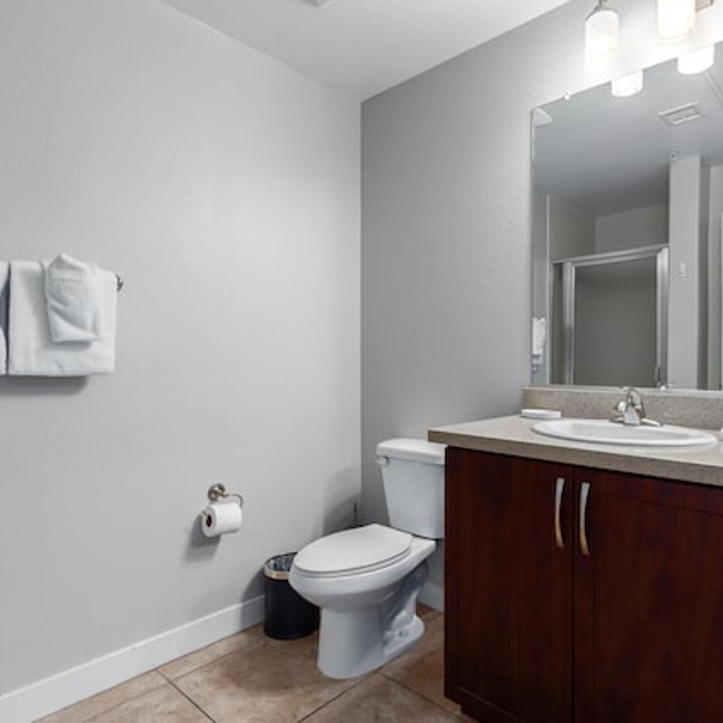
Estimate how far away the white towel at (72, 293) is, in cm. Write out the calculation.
Opposite edges: (65, 254), (75, 343)
Physical size ~ 27.3 cm
Apparent size = sqrt((75 - 65)**2 + (343 - 254)**2) = 90 px
Focal length ~ 510 px
Distance from the camera = focal length * physical size / apparent size = 510 * 27.3 / 90 = 154.7 cm
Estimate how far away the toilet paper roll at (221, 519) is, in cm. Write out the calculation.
Opposite edges: (200, 519), (243, 519)
Physical size ~ 16.2 cm
Apparent size = 243 - 200 = 43 px
Distance from the camera = focal length * physical size / apparent size = 510 * 16.2 / 43 = 192.1 cm
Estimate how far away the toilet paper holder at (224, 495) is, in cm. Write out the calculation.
Opposite edges: (206, 494), (243, 496)
Physical size ~ 14.3 cm
Apparent size = sqrt((243 - 206)**2 + (496 - 494)**2) = 37 px
Distance from the camera = focal length * physical size / apparent size = 510 * 14.3 / 37 = 197.1 cm
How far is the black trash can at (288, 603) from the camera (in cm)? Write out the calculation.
Opposite edges: (289, 552), (291, 640)
Physical size ~ 35.0 cm
Apparent size = sqrt((291 - 289)**2 + (640 - 552)**2) = 88 px
Distance from the camera = focal length * physical size / apparent size = 510 * 35.0 / 88 = 202.8 cm
